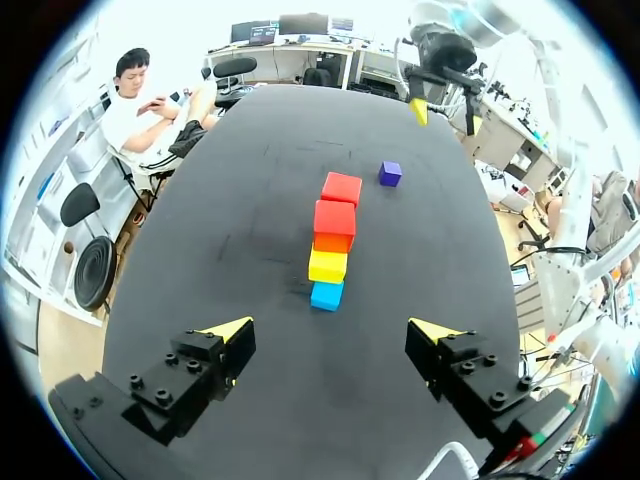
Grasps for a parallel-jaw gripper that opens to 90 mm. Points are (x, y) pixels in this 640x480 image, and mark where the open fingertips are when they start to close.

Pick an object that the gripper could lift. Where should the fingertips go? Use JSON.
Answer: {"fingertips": [[302, 225], [361, 236]]}

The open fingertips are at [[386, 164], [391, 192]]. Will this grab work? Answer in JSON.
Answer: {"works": true}

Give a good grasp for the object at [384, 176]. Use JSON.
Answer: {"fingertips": [[374, 175], [401, 179]]}

